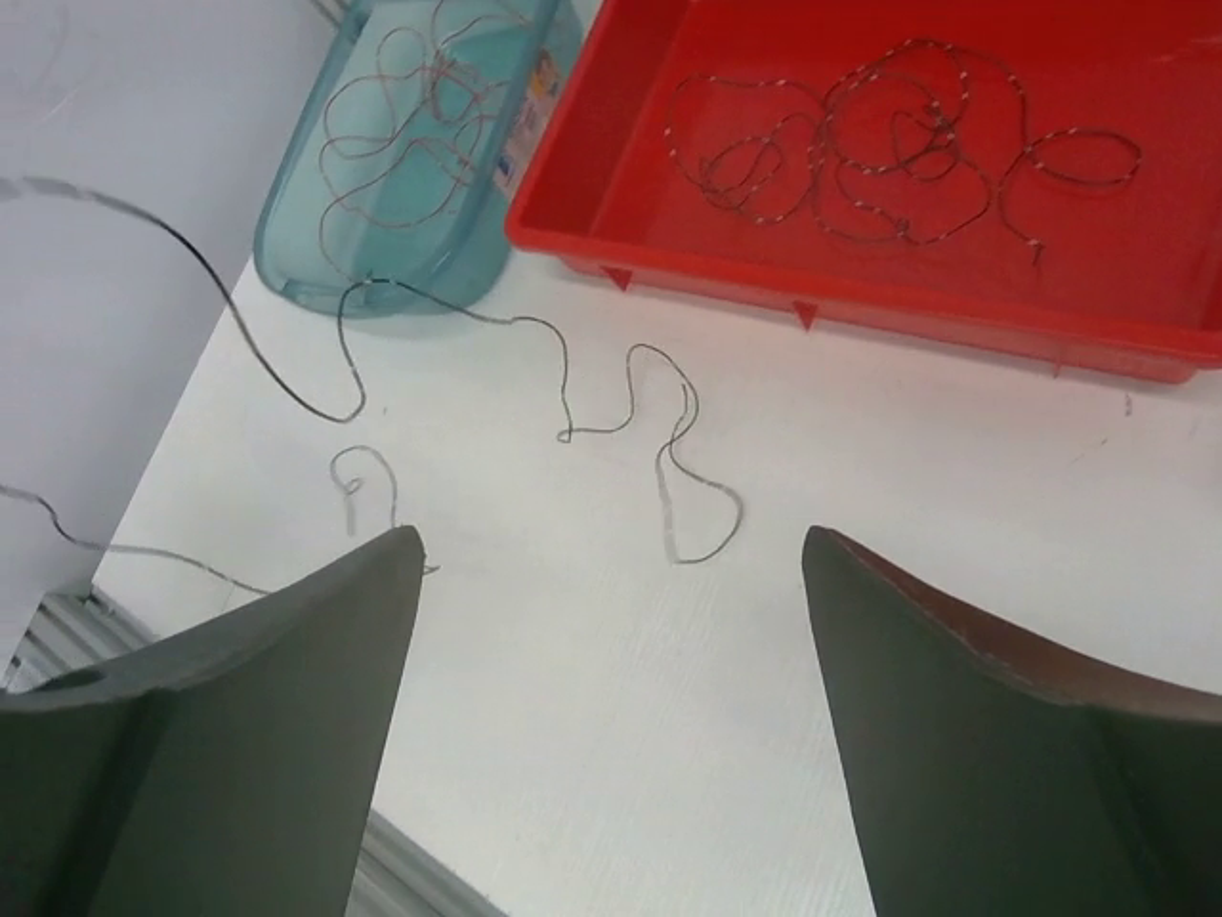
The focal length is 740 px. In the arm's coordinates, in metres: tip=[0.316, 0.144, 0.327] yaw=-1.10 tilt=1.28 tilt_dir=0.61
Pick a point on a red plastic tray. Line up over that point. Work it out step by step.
Red plastic tray: at (1121, 297)
Going straight down, the gripper lands at: (857, 672)
Offset right in the picture ≈ 0.167 m
Offset up in the picture ≈ 0.193 m
Picture right, in the arm's axes = (cos(yaw), sin(yaw)) = (cos(-1.10), sin(-1.10)) = (0.454, -0.891)
Picture up, in the arm's axes = (-sin(yaw), cos(yaw)) = (0.891, 0.454)
Move = offset right * picture right + offset up * picture up = 0.167 * (0.454, -0.891) + 0.193 * (0.891, 0.454) = (0.248, -0.061) m
Goal = tip + move = (0.316, 0.144) + (0.248, -0.061) = (0.564, 0.083) m
Length of the move = sqrt(0.248^2 + (-0.061)^2) = 0.255 m
Lined up before the move (within 0.02 m)? 0.255 >= 0.02, so no
